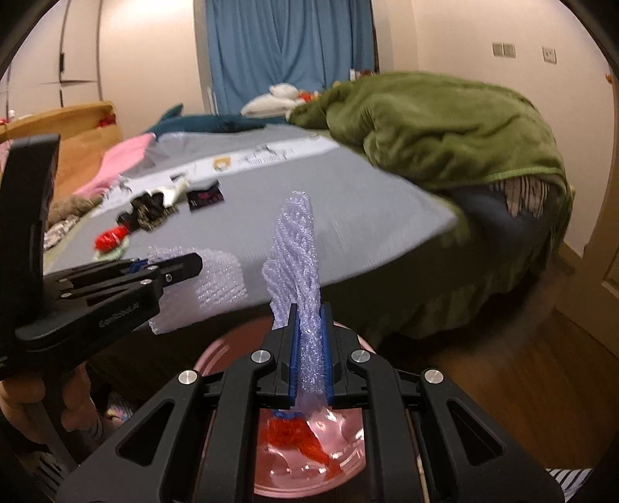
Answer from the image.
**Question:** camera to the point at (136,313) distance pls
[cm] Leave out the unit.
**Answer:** 8.7

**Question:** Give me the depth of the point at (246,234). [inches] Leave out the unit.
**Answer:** 13.0

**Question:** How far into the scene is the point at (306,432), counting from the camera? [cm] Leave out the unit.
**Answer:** 36.7

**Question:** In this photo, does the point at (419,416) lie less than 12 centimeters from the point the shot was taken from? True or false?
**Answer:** True.

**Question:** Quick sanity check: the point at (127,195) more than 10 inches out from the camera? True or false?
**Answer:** True.

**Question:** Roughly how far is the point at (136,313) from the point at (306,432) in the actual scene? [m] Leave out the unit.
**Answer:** 0.432

